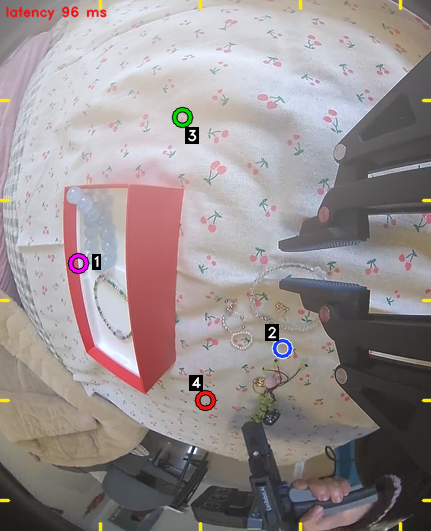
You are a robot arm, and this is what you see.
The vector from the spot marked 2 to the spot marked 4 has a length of 14.3cm.
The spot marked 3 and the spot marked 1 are 15.8cm apart.
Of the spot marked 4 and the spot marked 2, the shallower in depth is the spot marked 2.
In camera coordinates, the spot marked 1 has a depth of 15.2cm.
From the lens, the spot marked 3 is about 12.6cm away.
